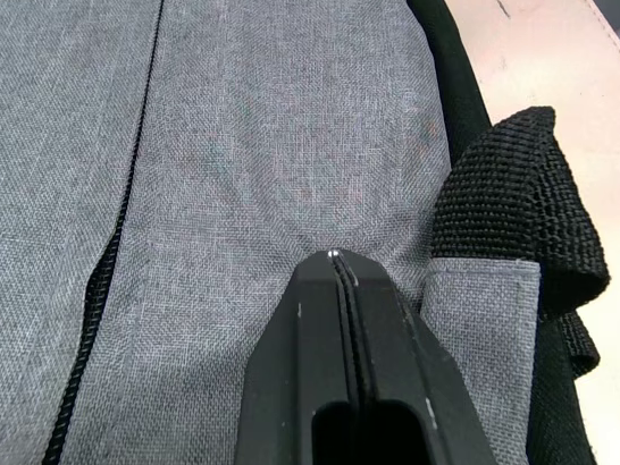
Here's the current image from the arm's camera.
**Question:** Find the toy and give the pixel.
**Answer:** not in this picture

**Question:** Find the handle and give the pixel.
**Answer:** 511,205

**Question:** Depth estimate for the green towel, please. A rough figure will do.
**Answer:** no green towel in this image

